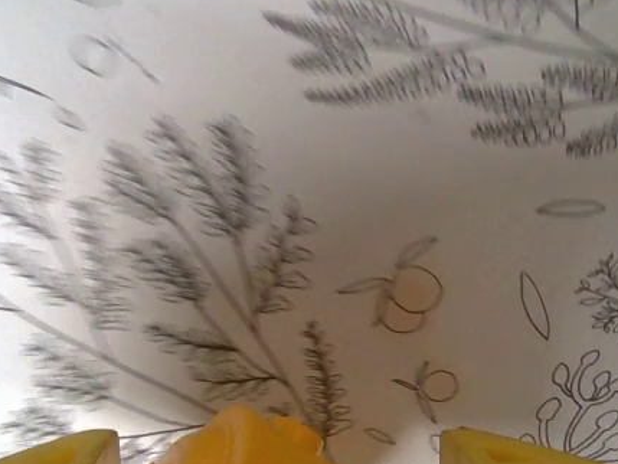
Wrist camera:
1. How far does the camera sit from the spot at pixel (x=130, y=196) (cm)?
about 10.0 cm
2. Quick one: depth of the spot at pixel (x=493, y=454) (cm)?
about 8.0 cm
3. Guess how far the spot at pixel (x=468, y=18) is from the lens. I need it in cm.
about 9.1 cm
